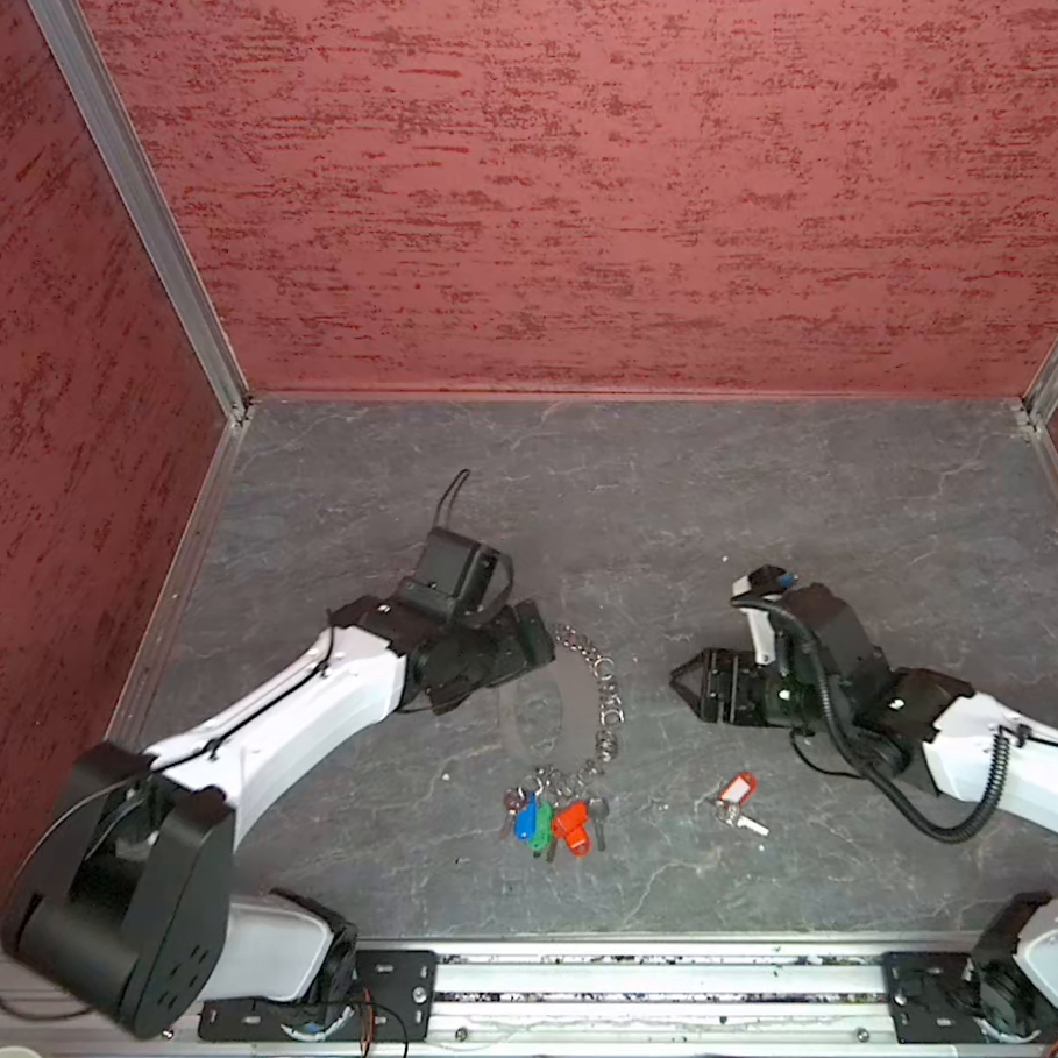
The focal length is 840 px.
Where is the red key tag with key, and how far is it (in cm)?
(740, 789), 87.3 cm
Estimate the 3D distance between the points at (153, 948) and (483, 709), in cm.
52.5
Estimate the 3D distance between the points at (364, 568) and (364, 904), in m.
0.389
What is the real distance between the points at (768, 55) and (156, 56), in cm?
65.1
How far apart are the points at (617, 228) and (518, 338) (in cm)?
22.4
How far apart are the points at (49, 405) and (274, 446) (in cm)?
34.0
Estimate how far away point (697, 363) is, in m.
1.229
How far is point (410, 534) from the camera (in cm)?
108.3
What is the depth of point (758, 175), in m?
0.987
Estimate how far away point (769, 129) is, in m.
0.950
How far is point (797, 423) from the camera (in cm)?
121.6
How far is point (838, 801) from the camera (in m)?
0.869
